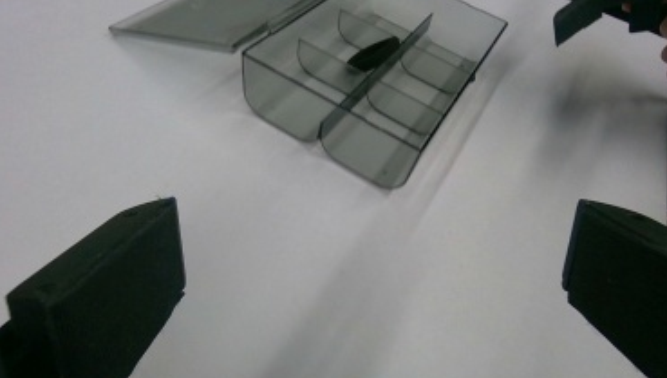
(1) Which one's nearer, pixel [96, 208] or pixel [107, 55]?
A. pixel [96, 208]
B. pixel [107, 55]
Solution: A. pixel [96, 208]
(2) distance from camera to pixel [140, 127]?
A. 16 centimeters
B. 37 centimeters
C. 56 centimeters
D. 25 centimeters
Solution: D. 25 centimeters
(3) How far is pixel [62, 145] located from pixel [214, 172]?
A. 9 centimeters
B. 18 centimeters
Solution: A. 9 centimeters
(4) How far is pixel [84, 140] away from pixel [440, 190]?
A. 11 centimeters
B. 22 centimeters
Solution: B. 22 centimeters
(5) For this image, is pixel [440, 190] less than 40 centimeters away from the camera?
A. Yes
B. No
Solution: A. Yes
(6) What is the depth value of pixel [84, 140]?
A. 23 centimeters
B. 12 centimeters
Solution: A. 23 centimeters
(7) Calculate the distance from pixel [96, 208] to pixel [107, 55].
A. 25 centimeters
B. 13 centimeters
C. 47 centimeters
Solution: B. 13 centimeters
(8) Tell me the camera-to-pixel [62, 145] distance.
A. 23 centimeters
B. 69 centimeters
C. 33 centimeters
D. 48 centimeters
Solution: A. 23 centimeters
